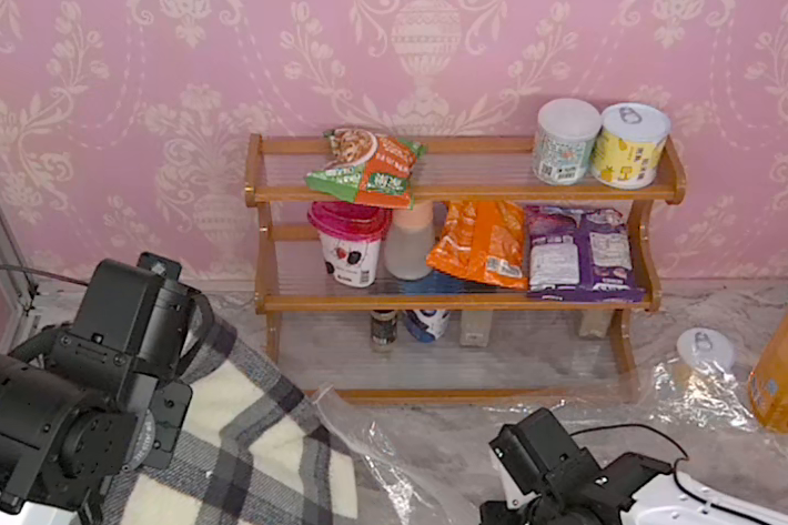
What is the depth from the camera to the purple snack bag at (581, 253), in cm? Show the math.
True span ≈ 12.7 cm
Opposite edges: (529, 253), (633, 253)
Span in pixels = 633 - 529 = 104 px
Focal length ≈ 820 px
Depth = focal length × true span / span in pixels = 820 × 12.7 / 104 = 100.1 cm
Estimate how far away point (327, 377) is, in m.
1.133
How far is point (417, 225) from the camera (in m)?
0.968
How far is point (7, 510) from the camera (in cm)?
40.0
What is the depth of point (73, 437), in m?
0.415
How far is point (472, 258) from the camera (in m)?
1.013
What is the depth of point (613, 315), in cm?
111.4
